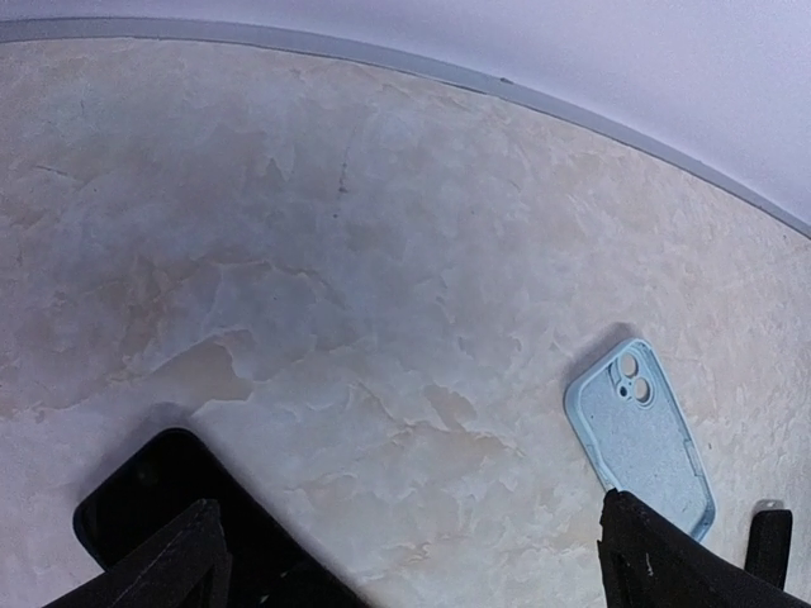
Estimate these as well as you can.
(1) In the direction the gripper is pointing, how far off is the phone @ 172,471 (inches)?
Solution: About 2 inches
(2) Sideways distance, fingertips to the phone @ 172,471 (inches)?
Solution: Left by 4 inches
